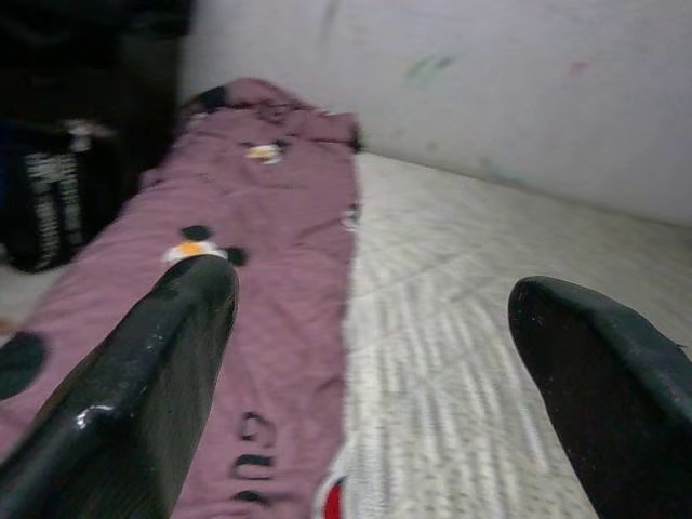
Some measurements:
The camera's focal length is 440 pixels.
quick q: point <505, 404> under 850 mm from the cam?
yes
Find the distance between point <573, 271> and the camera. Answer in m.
1.005
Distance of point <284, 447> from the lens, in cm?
44.6
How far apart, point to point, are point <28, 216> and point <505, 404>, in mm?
1127
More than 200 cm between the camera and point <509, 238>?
no
